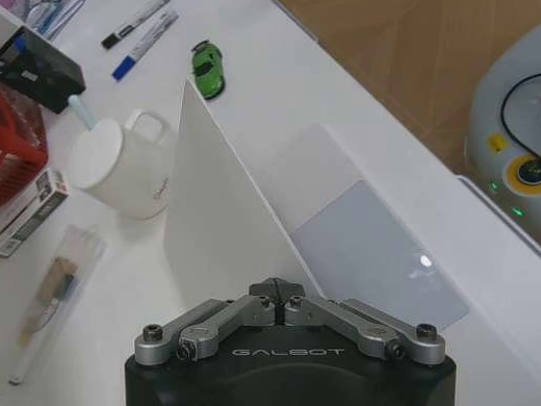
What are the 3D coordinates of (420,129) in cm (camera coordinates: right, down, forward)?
(41.6, -20.3, 114.6)

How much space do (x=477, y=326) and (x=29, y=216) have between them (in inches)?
22.57

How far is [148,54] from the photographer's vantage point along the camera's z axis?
0.597m

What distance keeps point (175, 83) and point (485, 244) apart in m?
0.417

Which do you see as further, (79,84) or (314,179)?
(79,84)

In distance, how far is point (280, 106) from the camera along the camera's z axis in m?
0.440

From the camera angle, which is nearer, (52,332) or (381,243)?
(381,243)

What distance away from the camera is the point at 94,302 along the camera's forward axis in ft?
1.566

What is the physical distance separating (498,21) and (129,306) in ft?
4.110

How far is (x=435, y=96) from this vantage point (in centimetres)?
115.6

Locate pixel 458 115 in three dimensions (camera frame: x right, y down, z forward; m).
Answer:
(0.501, -0.235, 1.107)

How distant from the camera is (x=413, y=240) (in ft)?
1.074

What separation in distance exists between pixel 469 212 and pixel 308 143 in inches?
6.22

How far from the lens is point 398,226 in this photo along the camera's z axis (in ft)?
1.101

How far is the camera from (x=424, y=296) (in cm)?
30.8

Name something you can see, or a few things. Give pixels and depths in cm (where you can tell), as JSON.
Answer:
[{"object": "tiny green toy car", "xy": [208, 65], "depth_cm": 50.1}, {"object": "white mug", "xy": [123, 165]}]

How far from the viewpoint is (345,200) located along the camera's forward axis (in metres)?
0.365

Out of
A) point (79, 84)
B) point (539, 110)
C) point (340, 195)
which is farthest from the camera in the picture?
point (539, 110)
